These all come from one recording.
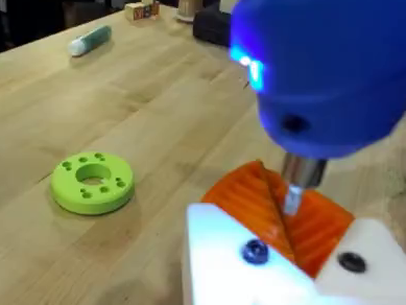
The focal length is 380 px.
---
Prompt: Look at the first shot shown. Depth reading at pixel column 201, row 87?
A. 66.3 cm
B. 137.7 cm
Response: A

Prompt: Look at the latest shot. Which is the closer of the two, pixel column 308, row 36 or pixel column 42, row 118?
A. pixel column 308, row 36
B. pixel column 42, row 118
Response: A

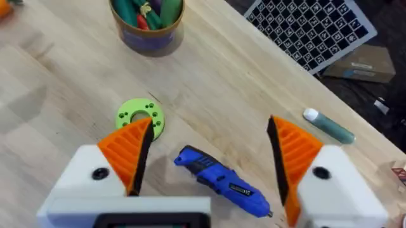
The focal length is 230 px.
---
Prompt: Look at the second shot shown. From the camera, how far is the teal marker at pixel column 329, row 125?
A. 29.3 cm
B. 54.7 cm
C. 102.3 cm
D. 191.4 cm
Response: B

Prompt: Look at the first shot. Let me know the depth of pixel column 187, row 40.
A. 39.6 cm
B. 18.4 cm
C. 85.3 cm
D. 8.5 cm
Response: C

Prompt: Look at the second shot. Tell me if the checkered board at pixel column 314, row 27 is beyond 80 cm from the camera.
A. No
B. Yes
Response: B

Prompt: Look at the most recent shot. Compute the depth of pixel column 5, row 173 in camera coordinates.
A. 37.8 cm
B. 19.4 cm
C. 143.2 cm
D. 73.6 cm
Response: A

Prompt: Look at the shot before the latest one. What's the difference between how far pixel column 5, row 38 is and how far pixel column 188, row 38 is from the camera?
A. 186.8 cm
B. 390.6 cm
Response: A

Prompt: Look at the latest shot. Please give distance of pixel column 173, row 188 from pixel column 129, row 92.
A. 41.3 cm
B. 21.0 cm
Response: B

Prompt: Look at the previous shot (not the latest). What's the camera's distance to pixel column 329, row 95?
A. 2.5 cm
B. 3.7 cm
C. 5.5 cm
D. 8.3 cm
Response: D

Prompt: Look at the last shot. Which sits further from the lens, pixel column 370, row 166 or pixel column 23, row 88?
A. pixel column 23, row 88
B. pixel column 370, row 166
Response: B

